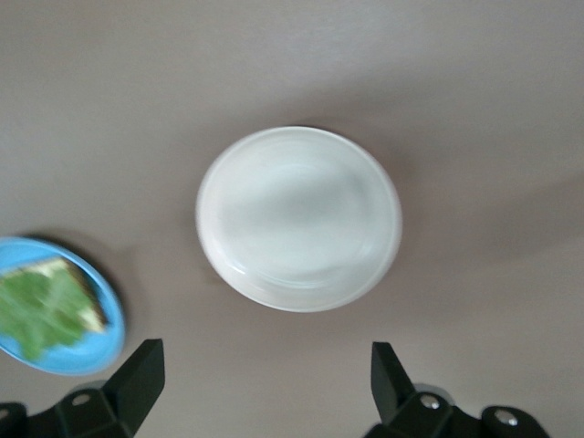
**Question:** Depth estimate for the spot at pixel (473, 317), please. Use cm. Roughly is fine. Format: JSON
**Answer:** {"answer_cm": 40}

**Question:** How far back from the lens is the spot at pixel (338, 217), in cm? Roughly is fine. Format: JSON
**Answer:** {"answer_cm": 36}

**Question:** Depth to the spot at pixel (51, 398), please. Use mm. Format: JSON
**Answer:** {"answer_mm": 529}

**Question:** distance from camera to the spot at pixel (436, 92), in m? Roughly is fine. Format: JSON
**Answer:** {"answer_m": 0.31}

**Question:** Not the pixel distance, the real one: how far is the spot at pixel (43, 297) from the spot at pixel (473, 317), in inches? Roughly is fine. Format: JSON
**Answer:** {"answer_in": 20}

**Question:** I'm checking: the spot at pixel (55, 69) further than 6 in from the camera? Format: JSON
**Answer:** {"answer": true}

